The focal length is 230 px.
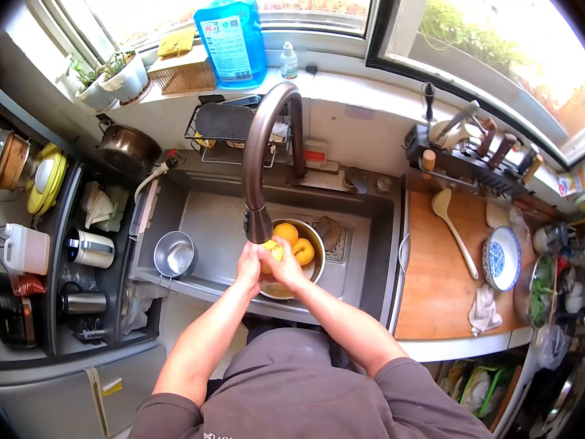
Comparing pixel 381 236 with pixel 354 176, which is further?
pixel 381 236

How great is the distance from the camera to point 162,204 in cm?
68.8

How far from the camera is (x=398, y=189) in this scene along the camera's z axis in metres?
0.616

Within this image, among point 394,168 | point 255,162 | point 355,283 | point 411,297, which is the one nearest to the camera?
point 255,162

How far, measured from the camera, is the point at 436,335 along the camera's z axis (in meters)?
0.475

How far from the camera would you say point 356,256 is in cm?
76.0

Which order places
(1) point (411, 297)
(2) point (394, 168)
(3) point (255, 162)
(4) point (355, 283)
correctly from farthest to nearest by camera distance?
(4) point (355, 283), (2) point (394, 168), (1) point (411, 297), (3) point (255, 162)

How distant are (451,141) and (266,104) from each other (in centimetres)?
34.1

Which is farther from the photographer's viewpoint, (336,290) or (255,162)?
(336,290)

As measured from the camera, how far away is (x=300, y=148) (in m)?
0.494

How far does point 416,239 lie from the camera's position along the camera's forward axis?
0.545m

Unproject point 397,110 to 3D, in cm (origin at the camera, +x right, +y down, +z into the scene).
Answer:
(21.8, -22.4, 38.9)

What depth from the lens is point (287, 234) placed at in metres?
0.659

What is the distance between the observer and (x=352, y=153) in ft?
1.855

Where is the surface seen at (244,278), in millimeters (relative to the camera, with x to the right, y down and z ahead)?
(-97, 120, 440)

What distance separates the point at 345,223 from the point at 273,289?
1.260 ft

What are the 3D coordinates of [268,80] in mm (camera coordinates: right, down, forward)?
(-49, -299, 417)

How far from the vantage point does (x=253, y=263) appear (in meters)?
0.464

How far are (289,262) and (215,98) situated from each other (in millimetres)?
397

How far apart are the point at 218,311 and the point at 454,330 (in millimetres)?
638

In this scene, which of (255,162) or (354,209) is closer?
(255,162)

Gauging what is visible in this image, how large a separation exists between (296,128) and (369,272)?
1.812ft

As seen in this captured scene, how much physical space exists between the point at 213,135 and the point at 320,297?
0.389 m
